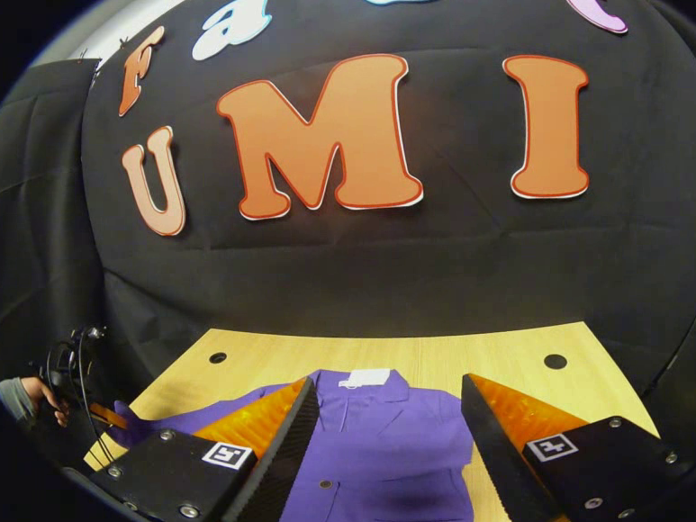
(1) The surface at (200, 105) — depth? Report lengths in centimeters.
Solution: 44.3 centimeters
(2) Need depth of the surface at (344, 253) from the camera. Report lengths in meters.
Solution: 0.560 meters
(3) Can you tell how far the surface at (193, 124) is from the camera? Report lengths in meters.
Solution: 0.466 meters
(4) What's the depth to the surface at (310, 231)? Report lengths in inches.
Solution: 21.5 inches
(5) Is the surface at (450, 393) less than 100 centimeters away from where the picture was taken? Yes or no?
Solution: yes
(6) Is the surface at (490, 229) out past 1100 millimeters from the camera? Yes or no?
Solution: no
